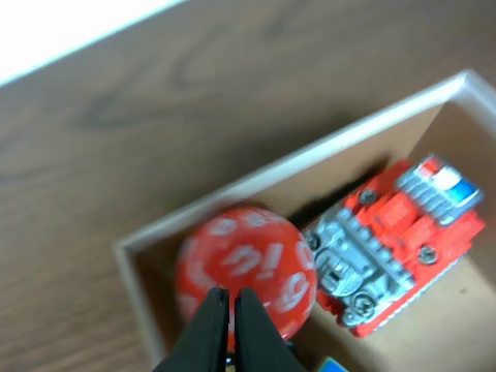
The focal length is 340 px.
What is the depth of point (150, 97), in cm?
31.4
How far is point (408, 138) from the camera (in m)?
0.192
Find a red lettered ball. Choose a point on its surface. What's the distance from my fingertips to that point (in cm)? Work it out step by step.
Where the fingertips would meet: at (222, 305), depth ≈ 9.5 cm
Red lettered ball: at (247, 251), depth ≈ 13.3 cm
Forward = object depth - fingertip depth = 13.3 - 9.5 = 3.8 cm
Right of the fingertips ≈ 1.0 cm
Down from the fingertips ≈ -0.8 cm
Straight-line distance = sqrt(forward^2 + right^2 + down^2) = sqrt(3.8^2 + 1.0^2 + (-0.8)^2) = 4.0 cm
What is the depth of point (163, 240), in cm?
15.7
